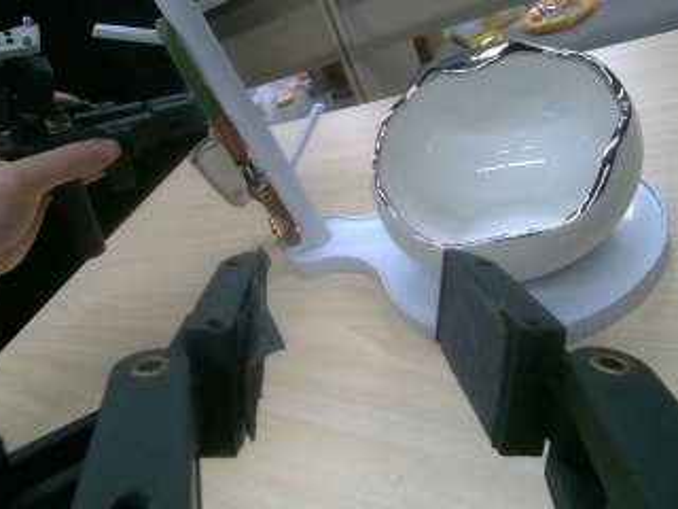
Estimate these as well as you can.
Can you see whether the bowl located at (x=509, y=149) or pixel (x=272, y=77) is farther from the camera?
pixel (x=272, y=77)
